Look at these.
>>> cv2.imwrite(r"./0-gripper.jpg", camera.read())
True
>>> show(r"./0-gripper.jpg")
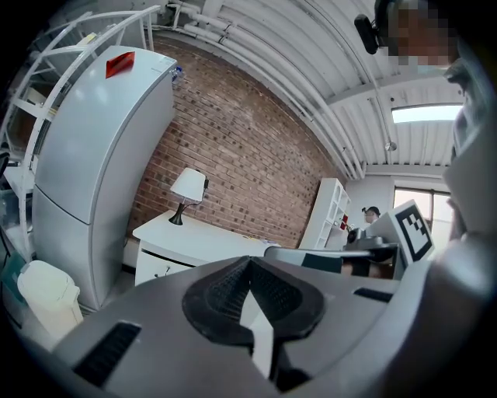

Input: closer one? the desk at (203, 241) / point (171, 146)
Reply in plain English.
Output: Of the desk at (203, 241) and point (171, 146), the lower depth value goes to the desk at (203, 241).
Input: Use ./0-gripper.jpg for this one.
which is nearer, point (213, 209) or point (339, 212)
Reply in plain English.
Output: Of point (213, 209) and point (339, 212), nearest the camera position is point (213, 209).
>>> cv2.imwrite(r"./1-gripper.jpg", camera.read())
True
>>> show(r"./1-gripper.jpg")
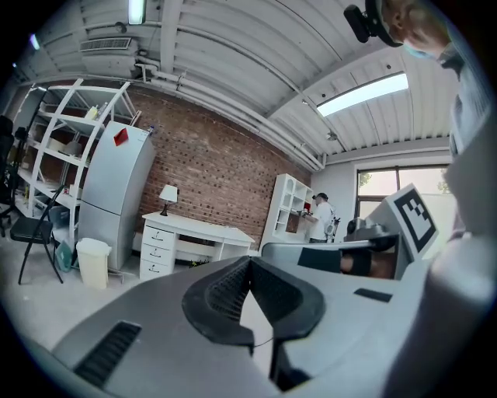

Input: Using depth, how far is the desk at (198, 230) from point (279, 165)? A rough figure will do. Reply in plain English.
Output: The estimated distance from point (279, 165) to the desk at (198, 230) is 2.1 m.
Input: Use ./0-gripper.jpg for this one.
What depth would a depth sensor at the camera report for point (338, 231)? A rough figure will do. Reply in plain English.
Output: Point (338, 231) is at a depth of 2.1 m.
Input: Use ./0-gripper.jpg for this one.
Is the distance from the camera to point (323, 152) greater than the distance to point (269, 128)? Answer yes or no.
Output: Yes
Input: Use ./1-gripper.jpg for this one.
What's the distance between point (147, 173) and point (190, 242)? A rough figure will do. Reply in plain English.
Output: Between point (147, 173) and point (190, 242), the distance is 1.2 m.
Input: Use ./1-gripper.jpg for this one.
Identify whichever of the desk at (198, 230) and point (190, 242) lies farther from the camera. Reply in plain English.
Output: Of the desk at (198, 230) and point (190, 242), the more distant from the viewpoint is point (190, 242).
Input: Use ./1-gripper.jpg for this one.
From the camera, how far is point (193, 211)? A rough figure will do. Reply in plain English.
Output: Point (193, 211) lies at roughly 1.7 m from the camera.
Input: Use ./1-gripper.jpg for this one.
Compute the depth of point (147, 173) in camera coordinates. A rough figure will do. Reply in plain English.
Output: Looking through the camera, point (147, 173) is about 1.3 m away.
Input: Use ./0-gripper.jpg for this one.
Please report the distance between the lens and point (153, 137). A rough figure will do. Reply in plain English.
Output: The camera sees point (153, 137) at a depth of 0.6 m.
